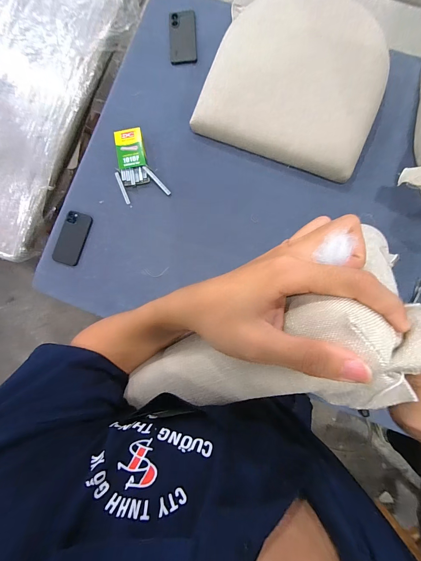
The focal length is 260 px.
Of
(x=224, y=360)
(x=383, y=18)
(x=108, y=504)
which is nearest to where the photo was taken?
(x=108, y=504)

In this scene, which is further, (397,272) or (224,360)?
(397,272)

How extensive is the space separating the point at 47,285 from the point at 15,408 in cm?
60.8

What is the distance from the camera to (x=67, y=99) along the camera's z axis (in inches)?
30.97

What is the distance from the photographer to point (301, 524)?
0.16 m

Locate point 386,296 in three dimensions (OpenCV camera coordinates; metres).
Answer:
(0.102, 0.009, 0.150)

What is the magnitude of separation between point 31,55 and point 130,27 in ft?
1.04

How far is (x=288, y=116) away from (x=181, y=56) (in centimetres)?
38.8

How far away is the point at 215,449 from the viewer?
0.622 ft

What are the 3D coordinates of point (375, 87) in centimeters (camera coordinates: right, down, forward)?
(40.3, -47.3, 63.6)

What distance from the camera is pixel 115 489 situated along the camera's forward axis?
0.507ft

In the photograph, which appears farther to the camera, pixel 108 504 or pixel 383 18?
pixel 383 18

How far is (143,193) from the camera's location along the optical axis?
2.389 ft

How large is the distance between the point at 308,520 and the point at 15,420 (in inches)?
8.14

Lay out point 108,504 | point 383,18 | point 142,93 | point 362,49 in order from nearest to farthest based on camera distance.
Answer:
point 108,504
point 362,49
point 142,93
point 383,18

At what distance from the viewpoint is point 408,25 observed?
1184 mm

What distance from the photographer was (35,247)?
2.641 feet

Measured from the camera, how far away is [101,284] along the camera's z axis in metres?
0.73

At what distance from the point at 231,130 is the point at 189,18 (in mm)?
393

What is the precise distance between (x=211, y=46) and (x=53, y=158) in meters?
0.57

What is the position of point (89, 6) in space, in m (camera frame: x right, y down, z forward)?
(-0.372, -0.847, 0.800)

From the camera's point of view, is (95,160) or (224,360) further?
(95,160)

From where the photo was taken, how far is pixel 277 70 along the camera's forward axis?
65.1 centimetres
